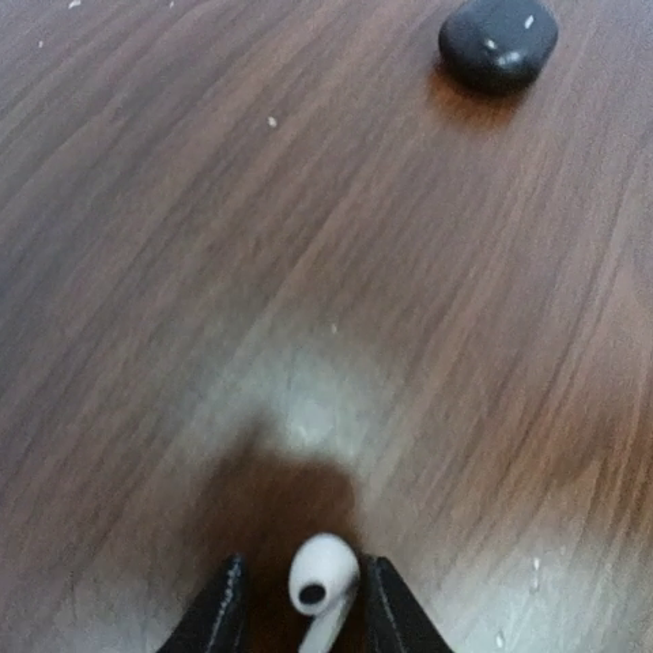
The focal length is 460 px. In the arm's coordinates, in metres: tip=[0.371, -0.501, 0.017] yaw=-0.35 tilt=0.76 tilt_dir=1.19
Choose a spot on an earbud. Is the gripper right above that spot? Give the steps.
Earbud: at (325, 572)
Going straight down, the gripper lands at: (308, 577)
Gap right in the picture ≈ 0.003 m
Gap up in the picture ≈ 0.002 m
Picture right, in the arm's axes = (cos(yaw), sin(yaw)) = (cos(-0.35), sin(-0.35)) = (0.939, -0.343)
Picture up, in the arm's axes = (-sin(yaw), cos(yaw)) = (0.343, 0.939)
Move = gap right * picture right + gap up * picture up = 0.003 * (0.939, -0.343) + 0.002 * (0.343, 0.939) = (0.004, 0.001) m
Target = tip + move = (0.371, -0.501) + (0.004, 0.001) = (0.375, -0.500) m
Length of the move = sqrt(0.004^2 + 0.001^2) = 0.004 m
Lined up (within 0.02 m)? 0.004 < 0.02, so yes
